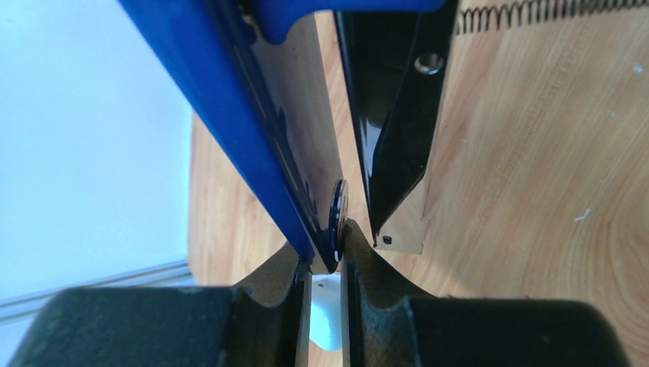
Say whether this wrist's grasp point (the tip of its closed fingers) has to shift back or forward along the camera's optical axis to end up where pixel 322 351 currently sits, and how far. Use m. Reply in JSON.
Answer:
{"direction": "forward", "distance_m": 0.131}

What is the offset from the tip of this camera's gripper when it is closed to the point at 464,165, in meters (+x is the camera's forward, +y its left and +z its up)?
(0.011, -0.066, 0.028)

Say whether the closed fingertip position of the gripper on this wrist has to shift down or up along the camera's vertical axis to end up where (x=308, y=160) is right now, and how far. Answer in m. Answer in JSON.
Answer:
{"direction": "up", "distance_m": 0.024}

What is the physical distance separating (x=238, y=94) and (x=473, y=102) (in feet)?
0.439

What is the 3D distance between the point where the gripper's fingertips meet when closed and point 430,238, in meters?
0.065

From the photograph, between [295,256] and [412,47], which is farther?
[295,256]

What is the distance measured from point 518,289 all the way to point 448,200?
0.050 meters

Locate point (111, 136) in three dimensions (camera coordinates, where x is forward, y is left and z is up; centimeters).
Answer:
(49.4, 33.0, 7.6)

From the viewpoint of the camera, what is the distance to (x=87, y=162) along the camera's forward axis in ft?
1.622

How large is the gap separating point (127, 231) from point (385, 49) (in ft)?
2.124

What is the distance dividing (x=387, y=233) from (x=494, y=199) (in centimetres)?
6.2

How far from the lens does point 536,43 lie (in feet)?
0.425

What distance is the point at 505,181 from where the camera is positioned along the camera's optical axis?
0.145 metres

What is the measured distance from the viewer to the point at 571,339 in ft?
0.103

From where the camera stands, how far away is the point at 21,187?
46.4cm

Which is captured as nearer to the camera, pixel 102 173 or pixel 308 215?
pixel 308 215

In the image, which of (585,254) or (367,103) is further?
(585,254)

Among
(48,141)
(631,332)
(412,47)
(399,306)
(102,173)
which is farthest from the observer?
(102,173)

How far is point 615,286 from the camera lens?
0.385 ft

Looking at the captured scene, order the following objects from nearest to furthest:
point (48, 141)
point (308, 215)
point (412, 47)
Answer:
point (412, 47) < point (308, 215) < point (48, 141)

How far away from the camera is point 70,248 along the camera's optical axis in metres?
0.543

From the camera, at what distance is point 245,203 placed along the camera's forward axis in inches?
15.15

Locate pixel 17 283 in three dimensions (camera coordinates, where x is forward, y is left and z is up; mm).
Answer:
(525, 500, -155)

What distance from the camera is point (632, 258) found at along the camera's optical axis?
11.3 cm

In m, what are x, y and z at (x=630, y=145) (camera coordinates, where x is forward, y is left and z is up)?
(0.111, -0.101, 0.014)

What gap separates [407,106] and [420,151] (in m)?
0.015

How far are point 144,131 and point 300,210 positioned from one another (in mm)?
530
